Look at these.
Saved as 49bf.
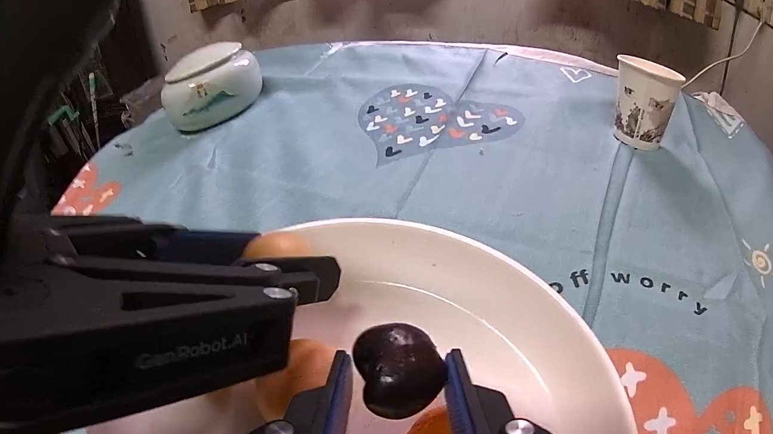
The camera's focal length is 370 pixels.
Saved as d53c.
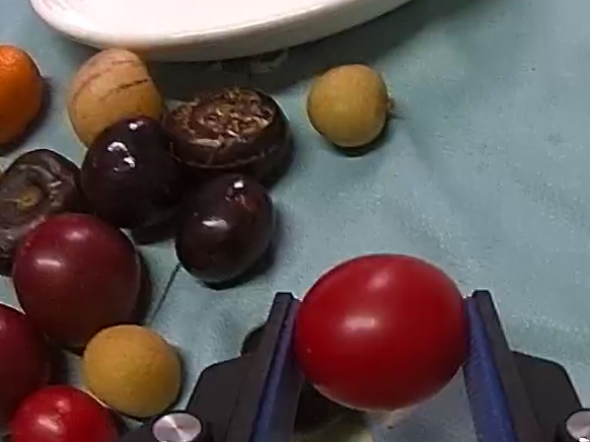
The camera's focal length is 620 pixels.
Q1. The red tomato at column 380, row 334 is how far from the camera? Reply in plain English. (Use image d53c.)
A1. The camera is 10.2 centimetres from the red tomato at column 380, row 334.

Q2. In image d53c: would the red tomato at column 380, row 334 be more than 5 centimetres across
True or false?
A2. False.

